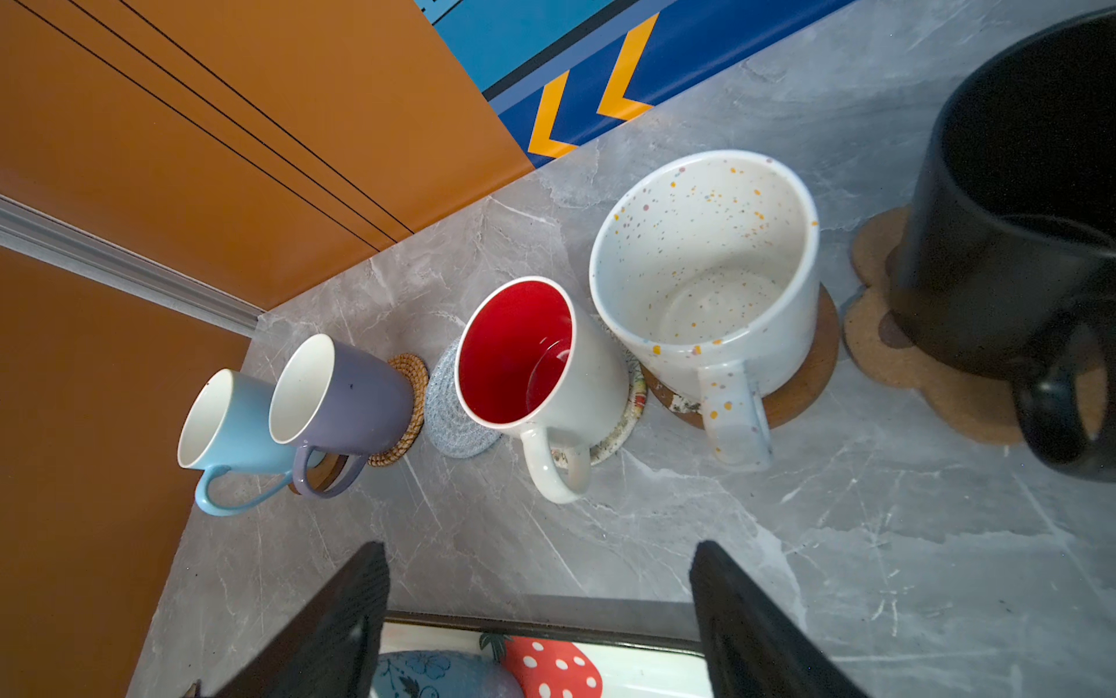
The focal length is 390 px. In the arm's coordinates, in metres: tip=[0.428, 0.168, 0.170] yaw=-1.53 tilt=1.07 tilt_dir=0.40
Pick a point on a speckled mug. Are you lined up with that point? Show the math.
Speckled mug: pixel (707, 266)
Spot straight below the gripper: (697, 561)
Gap right in the image ≈ 0.041 m
Gap up in the image ≈ 0.148 m
Image right, in the arm's axes = (cos(yaw), sin(yaw)) = (cos(-1.53), sin(-1.53)) = (0.041, -0.999)
Image up, in the arm's axes = (-sin(yaw), cos(yaw)) = (0.999, 0.041)
Move = gap right × image right + gap up × image up = 0.041 × (0.041, -0.999) + 0.148 × (0.999, 0.041) = (0.150, -0.035) m
New position = tip + move = (0.428, 0.168) + (0.150, -0.035) = (0.578, 0.133) m
Distance to move = √(0.150² + (-0.035)²) = 0.154 m
Lined up (within 0.02 m)? 0.154 ≥ 0.02, so no
